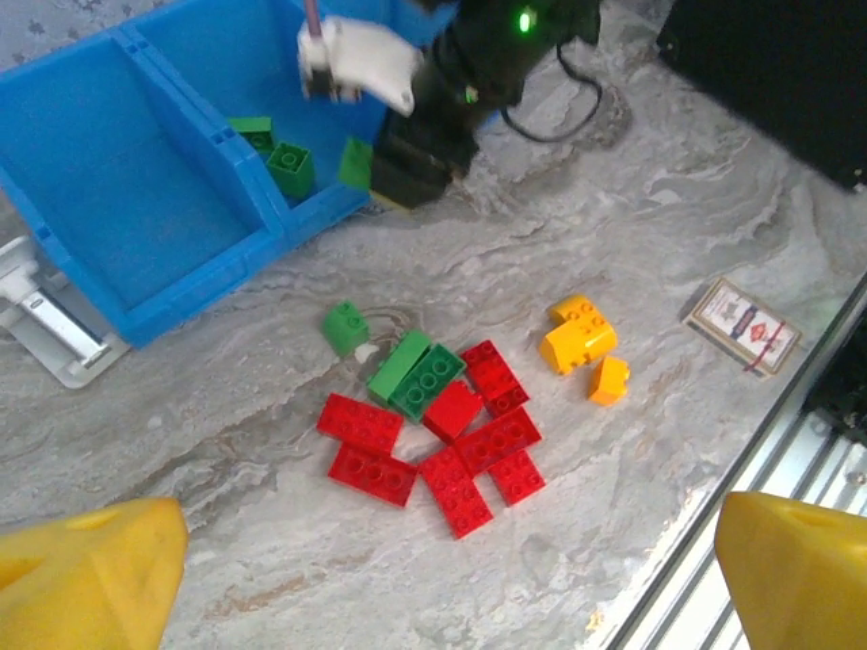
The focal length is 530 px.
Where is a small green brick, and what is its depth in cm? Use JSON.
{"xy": [258, 129], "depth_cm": 52.9}
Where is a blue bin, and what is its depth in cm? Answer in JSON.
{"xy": [149, 202], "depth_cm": 52.0}
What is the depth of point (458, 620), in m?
0.383
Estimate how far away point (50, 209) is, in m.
0.471
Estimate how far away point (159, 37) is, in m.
0.486
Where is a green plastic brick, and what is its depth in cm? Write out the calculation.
Pixel: (440, 366)
Edges: (413, 370), (439, 393)
Size in the image = sqrt((439 - 413)**2 + (393 - 370)**2) = 35 px
Real size ~ 2.9 cm
Depth = focal length * real size / size in the image = 530 * 2.9 / 35 = 43.9 cm
